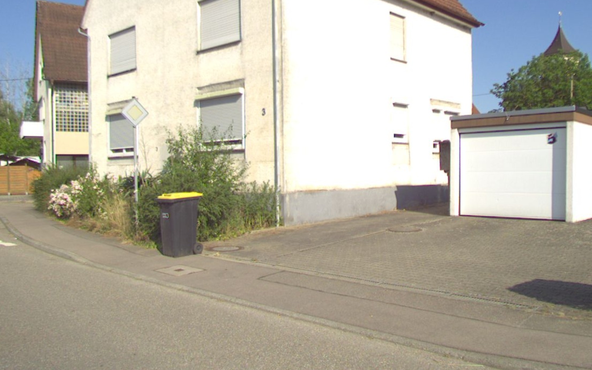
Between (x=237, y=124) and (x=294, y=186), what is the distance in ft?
7.69

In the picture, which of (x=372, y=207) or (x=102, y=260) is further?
(x=372, y=207)

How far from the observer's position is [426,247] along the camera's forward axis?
9.68 m

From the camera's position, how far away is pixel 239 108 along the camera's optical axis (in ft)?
45.3

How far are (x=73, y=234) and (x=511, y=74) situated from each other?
213 ft

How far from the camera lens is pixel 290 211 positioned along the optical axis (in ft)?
42.2

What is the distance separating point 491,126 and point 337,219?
14.8 ft

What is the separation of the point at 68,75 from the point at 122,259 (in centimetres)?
2511

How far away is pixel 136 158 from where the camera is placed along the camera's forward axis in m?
17.4

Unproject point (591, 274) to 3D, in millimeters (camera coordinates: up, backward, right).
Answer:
(-1158, -7046, 3933)

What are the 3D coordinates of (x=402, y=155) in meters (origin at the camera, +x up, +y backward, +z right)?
(0.89, -16.49, 3.32)

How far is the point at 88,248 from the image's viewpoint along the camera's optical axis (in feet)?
36.6

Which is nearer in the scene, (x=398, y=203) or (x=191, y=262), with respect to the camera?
(x=191, y=262)

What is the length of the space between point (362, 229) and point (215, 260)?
430cm

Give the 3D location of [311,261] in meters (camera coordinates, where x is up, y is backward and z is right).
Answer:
(-1.25, -8.97, 0.27)

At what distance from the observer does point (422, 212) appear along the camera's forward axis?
643 inches

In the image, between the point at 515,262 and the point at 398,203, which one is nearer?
the point at 515,262

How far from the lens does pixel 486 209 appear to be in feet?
43.1

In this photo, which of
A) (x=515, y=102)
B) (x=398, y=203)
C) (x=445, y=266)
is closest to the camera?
(x=445, y=266)

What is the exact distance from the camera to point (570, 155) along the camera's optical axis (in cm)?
1159

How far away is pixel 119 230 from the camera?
39.5 feet

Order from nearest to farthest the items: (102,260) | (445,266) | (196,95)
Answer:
(445,266) → (102,260) → (196,95)

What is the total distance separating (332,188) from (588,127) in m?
6.28
